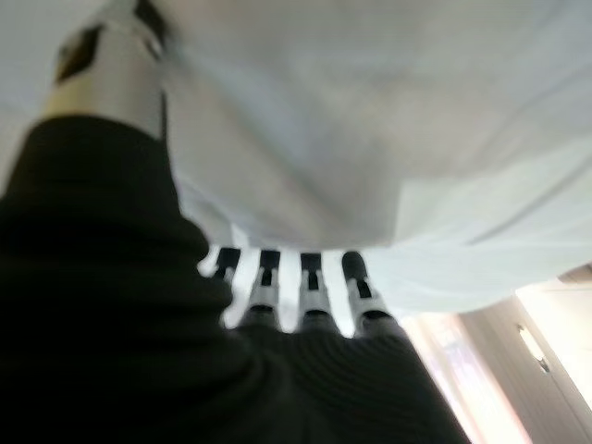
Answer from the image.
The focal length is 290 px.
Query: Depth reading at the spot at pixel (18, 117)? Round it. Reply in plain English.
Result: I'd estimate 11 centimetres.
Query: Depth reading at the spot at pixel (321, 86)? Round it. Reply in plain English.
Result: I'd estimate 11 centimetres.
Query: Compute the norm of the vector from the spot at pixel (18, 117) to the spot at pixel (321, 86). Round it. Reply in plain English.
Result: Somewhere around 11 centimetres.
